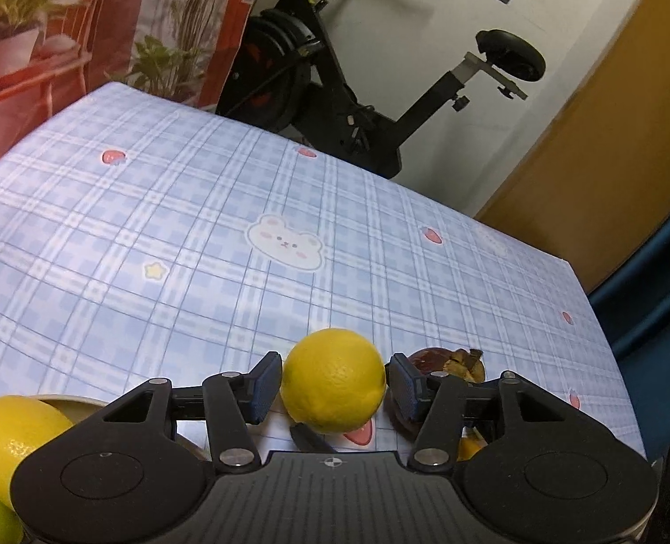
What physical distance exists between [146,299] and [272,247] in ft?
0.35

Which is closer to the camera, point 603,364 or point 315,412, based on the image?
point 315,412

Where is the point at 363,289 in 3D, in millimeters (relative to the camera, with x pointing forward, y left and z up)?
(266, -23, -14)

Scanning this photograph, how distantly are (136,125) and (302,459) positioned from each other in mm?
365

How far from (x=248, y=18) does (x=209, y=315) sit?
43.30 inches

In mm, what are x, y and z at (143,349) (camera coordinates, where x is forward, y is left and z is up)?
(162, 109, -44)

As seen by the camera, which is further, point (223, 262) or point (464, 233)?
point (464, 233)

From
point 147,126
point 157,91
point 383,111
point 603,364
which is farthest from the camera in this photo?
point 383,111

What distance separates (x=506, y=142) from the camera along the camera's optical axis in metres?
1.02

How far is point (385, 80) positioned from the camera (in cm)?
107.2

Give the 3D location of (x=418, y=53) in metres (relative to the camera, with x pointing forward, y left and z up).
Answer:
(0.966, -0.298, 0.783)

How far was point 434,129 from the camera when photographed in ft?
3.63

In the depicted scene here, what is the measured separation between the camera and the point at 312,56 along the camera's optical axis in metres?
0.88

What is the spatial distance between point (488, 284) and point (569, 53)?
1.07 meters

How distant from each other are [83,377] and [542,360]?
16.33 inches

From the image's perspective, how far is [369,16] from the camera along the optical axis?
0.95 meters

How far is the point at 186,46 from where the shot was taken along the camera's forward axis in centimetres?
67.0

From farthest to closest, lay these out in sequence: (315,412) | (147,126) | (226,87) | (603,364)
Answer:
1. (226,87)
2. (603,364)
3. (147,126)
4. (315,412)

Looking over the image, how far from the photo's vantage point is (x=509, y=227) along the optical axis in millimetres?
610

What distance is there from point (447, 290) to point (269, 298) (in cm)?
18.1

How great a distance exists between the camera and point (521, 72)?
0.64m

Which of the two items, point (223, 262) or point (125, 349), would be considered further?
point (223, 262)

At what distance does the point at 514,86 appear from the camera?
2.258 feet
